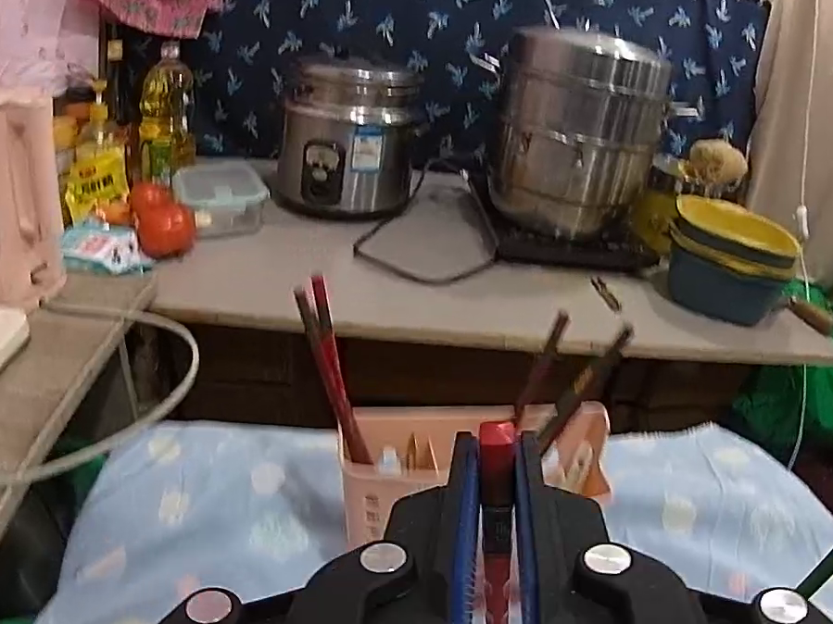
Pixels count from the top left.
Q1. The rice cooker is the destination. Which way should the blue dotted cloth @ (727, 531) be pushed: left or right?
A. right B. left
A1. B

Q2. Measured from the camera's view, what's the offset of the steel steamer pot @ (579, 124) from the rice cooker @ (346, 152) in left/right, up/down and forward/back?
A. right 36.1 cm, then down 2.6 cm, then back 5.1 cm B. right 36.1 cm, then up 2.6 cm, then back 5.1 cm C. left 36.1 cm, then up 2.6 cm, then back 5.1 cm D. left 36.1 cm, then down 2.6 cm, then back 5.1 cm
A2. B

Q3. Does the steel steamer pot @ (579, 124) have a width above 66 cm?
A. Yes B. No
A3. B

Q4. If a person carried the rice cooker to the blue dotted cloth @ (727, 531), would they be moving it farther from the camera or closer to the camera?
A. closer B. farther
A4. A

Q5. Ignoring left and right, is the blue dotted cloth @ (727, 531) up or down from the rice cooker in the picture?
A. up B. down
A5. B

